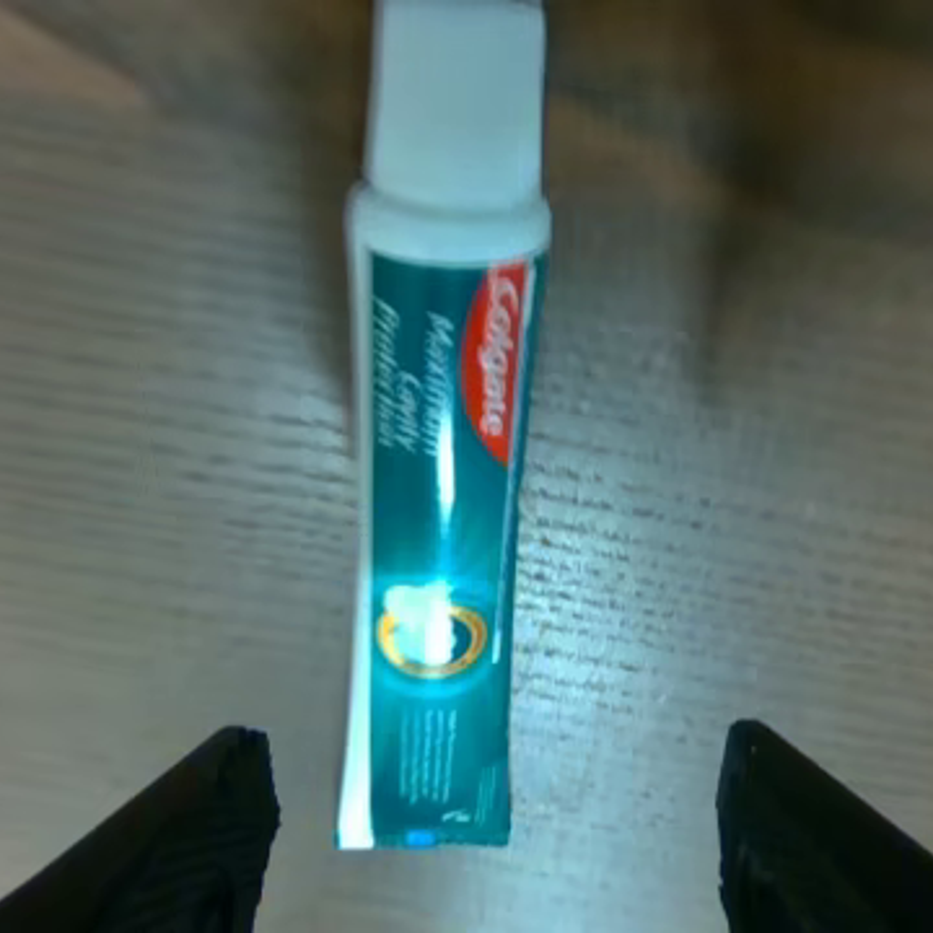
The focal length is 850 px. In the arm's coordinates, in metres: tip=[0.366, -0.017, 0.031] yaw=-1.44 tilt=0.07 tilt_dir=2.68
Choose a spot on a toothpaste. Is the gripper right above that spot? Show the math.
Toothpaste: at (444, 522)
Going straight down, the gripper lands at: (471, 631)
Offset right in the image ≈ -0.004 m
Offset up in the image ≈ 0.019 m
Image right, in the arm's axes = (cos(yaw), sin(yaw)) = (cos(-1.44), sin(-1.44)) = (0.130, -0.991)
Image up, in the arm's axes = (-sin(yaw), cos(yaw)) = (0.991, 0.130)
Move = offset right × image right + offset up × image up = -0.004 × (0.130, -0.991) + 0.019 × (0.991, 0.130) = (0.018, 0.006) m
New position = tip + move = (0.366, -0.017) + (0.018, 0.006) = (0.384, -0.011) m
Distance to move = √(0.018² + 0.006²) = 0.019 m
Lined up (within 0.02 m)? 0.019 < 0.02, so yes
